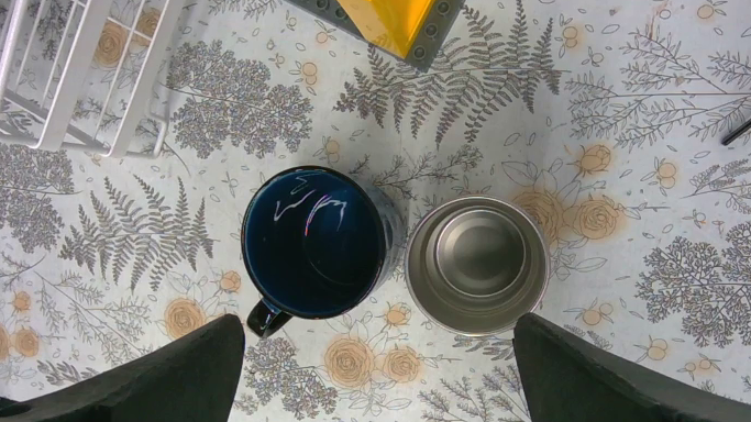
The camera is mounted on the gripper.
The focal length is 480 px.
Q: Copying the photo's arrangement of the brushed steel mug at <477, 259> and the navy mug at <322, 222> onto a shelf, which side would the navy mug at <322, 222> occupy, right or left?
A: Left.
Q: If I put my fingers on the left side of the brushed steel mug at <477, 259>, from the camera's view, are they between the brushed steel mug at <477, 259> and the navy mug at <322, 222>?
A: Yes.
